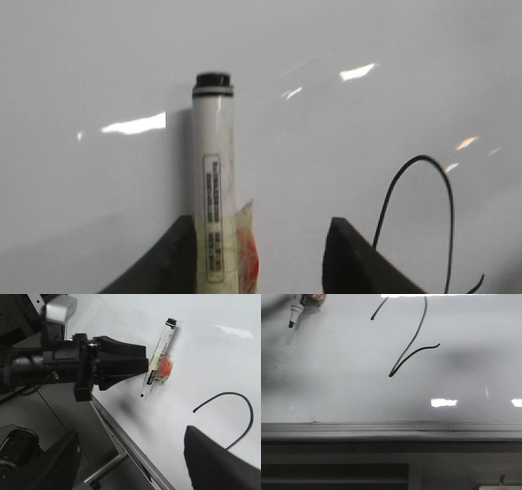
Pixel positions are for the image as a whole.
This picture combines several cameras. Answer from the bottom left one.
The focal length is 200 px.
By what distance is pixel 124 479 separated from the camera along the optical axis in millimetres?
1347

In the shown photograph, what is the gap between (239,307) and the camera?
22.4 cm

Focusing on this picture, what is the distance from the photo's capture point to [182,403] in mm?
298

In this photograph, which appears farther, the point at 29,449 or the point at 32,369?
the point at 29,449

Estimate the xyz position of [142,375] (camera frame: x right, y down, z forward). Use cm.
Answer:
(2.0, -2.3, 37.8)

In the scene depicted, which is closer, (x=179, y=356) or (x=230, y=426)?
(x=230, y=426)

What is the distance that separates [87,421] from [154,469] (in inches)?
36.03

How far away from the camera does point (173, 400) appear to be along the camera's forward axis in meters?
0.313

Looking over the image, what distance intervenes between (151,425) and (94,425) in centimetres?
93.6

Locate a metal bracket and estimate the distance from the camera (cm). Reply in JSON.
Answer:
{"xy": [110, 466], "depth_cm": 138.1}

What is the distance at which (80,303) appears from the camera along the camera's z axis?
2.048 feet

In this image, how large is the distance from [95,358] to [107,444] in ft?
3.834

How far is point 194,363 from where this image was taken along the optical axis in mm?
276

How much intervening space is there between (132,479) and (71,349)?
4.082 ft

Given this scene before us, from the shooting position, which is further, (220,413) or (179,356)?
(179,356)

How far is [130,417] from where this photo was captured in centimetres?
42.1

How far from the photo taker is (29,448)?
1.462 ft

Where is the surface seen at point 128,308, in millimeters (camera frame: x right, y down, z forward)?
(-7, -160, 403)
